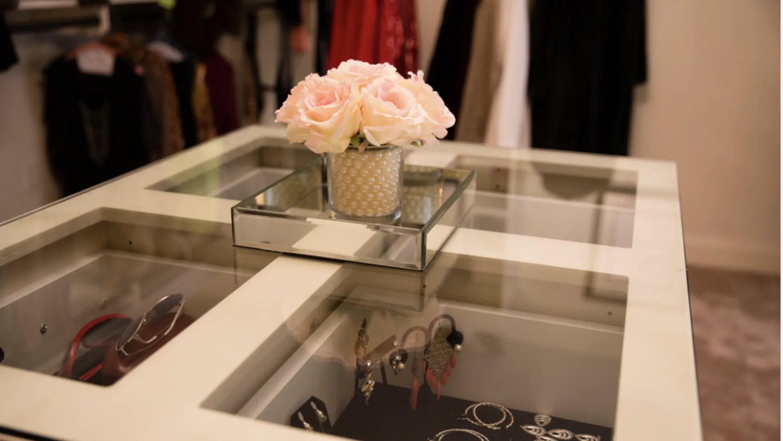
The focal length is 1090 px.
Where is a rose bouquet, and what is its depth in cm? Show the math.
Position in the image: (364, 110)
Edges: (276, 111), (447, 108)
Size in pixels = √((447 − 276)² + (111 − 108)²) = 171 px
True size ≈ 21.5 cm
Distance from the camera = focal length × true size / size in pixels = 1090 × 21.5 / 171 = 137.0 cm
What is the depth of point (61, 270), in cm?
137.0
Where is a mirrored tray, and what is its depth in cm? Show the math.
Position in the image: (356, 240)
Edges: (234, 223), (471, 207)
Size in pixels = √((471 − 234)² + (223 − 207)²) = 238 px
True size ≈ 30.6 cm
Distance from the camera = focal length × true size / size in pixels = 1090 × 30.6 / 238 = 140.1 cm
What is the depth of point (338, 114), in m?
1.348
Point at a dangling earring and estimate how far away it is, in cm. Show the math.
Position in the image: (441, 354)
Edges: (438, 399), (450, 315)
Size in pixels = √((450 − 438)² + (399 − 315)²) = 85 px
True size ≈ 9.0 cm
Distance from the camera = focal length × true size / size in pixels = 1090 × 9.0 / 85 = 115.4 cm
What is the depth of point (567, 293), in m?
1.286
